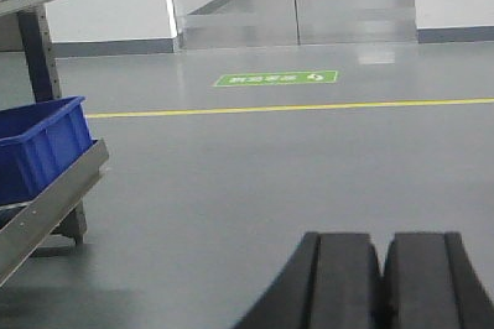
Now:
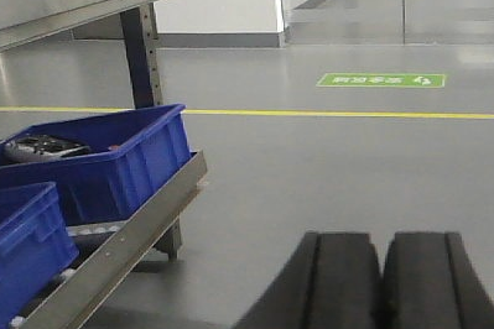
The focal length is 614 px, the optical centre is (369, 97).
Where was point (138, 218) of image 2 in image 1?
[47, 194]
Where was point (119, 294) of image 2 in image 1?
[24, 275]
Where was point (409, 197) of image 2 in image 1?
[304, 175]
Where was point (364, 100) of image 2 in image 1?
[261, 96]
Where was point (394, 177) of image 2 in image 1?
[290, 160]
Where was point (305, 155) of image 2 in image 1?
[205, 147]
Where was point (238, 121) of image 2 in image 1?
[136, 122]
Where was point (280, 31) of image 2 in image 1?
[173, 37]
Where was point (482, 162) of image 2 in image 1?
[370, 142]
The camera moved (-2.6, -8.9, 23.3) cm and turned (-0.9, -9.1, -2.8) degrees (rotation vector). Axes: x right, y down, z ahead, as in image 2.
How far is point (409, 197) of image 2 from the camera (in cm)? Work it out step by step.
Match in image 1: (304, 175)
Lens distortion: small
Without the rotation = (304, 175) rotated by (0.9, 9.1, 2.8) degrees = (398, 164)
Shift in y = 164 - 197 = -33 px
Pixels from centre = 164 - 97 = 67 px
Depth = (focal length * move down - pixels from centre * move ahead) / shift = (614 * (-8.9) - 67 * 23.3) / (-33) = (-5464.6 - 1561.1) / (-33) = -7025.7 / (-33) = 212.9 cm
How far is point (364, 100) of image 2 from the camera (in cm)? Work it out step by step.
Match in image 1: (261, 96)
Lens distortion: small
Without the rotation = (261, 96) rotated by (0.9, 9.1, 2.8) degrees = (360, 84)
Shift in y = 84 - 100 = -16 px
Pixels from centre = 84 - 97 = -13 px
Depth = (focal length * move down - pixels from centre * move ahead) / shift = (614 * (-8.9) - (-13) * 23.3) / (-16) = (-5464.6 - (-302.9)) / (-16) = -5161.7 / (-16) = 322.6 cm
